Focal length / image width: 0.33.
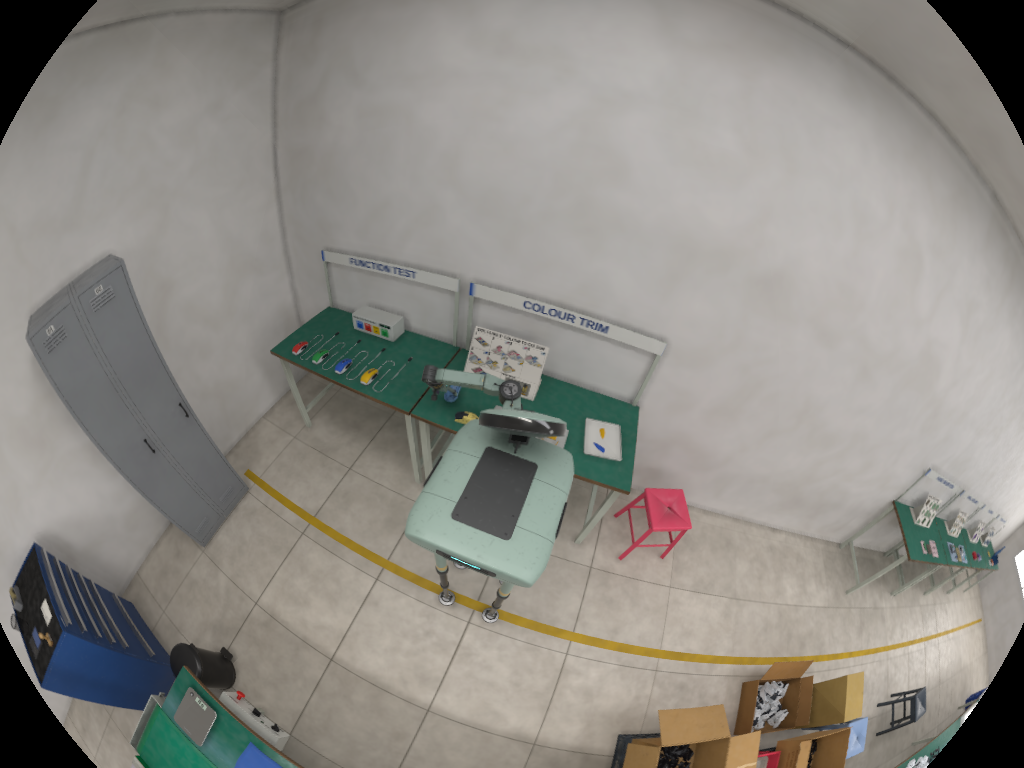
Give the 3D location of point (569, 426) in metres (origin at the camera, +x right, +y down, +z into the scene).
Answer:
(0.300, 0.222, 1.751)

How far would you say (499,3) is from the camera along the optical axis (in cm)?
81.1

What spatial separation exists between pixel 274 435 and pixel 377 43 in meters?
2.800

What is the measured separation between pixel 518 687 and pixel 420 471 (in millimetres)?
1502

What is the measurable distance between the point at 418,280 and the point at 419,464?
115.2 cm

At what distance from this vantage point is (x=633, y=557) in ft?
6.592

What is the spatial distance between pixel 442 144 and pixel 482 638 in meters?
2.611

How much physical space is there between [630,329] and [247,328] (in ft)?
8.594

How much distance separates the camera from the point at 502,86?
1.099 meters

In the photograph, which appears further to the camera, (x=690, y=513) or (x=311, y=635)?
(x=690, y=513)

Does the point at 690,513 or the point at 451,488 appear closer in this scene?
the point at 451,488

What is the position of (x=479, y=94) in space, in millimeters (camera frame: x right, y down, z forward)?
(-147, -1312, 1148)

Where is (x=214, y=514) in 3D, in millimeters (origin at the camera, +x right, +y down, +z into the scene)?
(-2014, 884, 1560)

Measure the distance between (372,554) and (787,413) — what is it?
8.803 ft

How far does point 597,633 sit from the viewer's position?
161.0cm

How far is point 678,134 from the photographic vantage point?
39.98 inches

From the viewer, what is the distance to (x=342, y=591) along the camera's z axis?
158.5 cm

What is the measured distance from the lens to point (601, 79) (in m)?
0.968

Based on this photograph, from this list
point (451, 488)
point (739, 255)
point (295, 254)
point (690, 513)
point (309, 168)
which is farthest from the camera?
point (690, 513)

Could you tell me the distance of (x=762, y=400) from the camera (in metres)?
1.606

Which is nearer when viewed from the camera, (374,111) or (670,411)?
(374,111)

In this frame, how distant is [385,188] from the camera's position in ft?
5.209

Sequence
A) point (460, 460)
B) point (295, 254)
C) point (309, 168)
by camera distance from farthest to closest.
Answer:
point (295, 254) > point (309, 168) > point (460, 460)
